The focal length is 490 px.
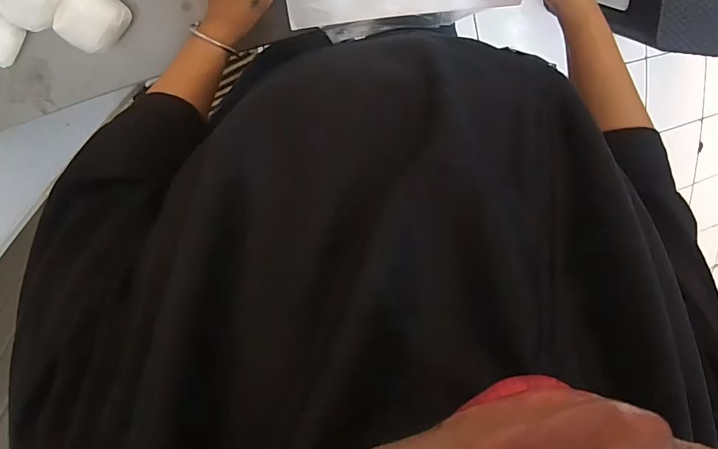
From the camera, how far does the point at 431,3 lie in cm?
46.8

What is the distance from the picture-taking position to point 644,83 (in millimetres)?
1395

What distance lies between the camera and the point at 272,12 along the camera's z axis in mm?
458

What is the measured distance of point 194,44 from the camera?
392 millimetres

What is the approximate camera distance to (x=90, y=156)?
357mm

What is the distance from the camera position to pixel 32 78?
0.492 meters

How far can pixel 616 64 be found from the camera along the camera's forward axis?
0.388 meters

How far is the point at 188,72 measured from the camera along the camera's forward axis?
0.386 meters

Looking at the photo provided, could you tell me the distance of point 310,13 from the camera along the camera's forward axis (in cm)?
46.5
